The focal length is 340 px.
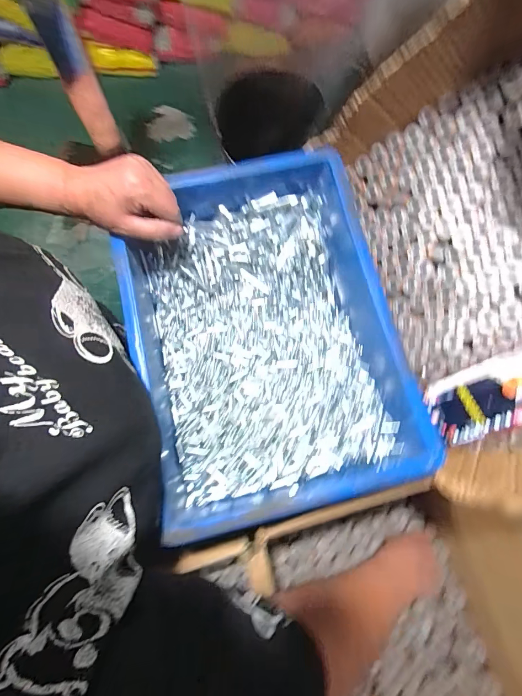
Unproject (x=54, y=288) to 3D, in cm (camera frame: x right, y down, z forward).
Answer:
(-16.4, -4.7, 26.8)

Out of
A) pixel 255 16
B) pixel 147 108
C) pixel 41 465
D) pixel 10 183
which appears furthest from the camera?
pixel 147 108

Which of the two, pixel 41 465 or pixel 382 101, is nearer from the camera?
pixel 41 465

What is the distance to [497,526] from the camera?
49.9 cm

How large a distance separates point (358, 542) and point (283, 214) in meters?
0.566

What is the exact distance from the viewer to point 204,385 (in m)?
0.420

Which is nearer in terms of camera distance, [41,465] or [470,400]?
[41,465]

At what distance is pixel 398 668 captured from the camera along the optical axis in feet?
1.807

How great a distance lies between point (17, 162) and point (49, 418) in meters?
0.289

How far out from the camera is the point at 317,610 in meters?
0.317

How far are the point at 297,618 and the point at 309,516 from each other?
102 mm

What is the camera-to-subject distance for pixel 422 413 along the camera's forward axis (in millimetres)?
381

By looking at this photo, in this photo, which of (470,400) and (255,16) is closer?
(470,400)

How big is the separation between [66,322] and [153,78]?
2043mm

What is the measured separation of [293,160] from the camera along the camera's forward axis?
16.84 inches

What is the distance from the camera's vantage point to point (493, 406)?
0.392 metres

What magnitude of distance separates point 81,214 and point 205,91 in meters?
1.880

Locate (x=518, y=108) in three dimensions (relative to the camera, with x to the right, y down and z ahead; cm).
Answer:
(28.8, -26.7, 37.7)

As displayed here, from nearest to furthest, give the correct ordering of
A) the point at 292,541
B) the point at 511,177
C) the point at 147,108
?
1. the point at 511,177
2. the point at 292,541
3. the point at 147,108

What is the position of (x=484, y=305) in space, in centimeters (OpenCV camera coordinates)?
(27.2, -5.2, 41.3)

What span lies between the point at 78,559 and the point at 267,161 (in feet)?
1.447

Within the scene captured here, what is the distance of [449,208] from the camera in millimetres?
430

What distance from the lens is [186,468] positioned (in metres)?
0.397
